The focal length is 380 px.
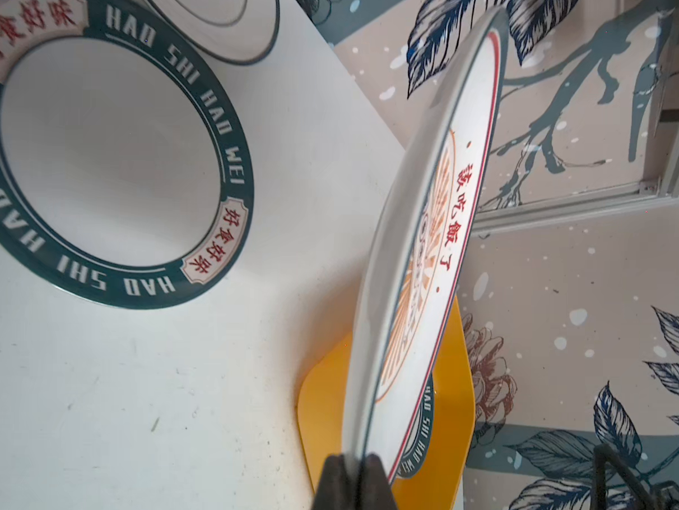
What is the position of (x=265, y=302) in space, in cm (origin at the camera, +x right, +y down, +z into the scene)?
(-6.5, 3.9, 33.3)

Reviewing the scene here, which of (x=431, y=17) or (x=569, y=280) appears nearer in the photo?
(x=431, y=17)

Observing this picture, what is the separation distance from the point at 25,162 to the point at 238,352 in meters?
0.18

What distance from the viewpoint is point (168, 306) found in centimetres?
23.5

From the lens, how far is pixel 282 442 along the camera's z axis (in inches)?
12.91

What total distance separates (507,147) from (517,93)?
130 millimetres

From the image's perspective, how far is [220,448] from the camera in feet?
0.91

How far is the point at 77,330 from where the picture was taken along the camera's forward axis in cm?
21.0

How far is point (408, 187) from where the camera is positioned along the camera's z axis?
0.09 meters

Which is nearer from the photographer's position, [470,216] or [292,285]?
[470,216]

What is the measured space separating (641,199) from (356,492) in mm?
899

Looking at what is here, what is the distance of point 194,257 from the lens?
0.876 ft

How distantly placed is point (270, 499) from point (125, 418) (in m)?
0.15

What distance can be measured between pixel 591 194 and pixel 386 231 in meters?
0.88

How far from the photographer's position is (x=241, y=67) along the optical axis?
0.34 metres

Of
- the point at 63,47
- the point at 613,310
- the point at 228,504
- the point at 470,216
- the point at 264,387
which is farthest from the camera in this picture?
the point at 613,310

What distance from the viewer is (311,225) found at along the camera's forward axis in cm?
40.7

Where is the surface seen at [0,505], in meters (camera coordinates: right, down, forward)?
(-0.153, 0.106, 0.175)

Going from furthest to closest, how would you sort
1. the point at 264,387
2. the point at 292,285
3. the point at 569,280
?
the point at 569,280 > the point at 292,285 > the point at 264,387

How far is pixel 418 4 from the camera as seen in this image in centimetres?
45.6

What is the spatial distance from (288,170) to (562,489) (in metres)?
0.73

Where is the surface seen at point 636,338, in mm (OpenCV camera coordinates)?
(551, 145, 684)

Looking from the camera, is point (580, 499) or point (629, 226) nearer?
point (580, 499)
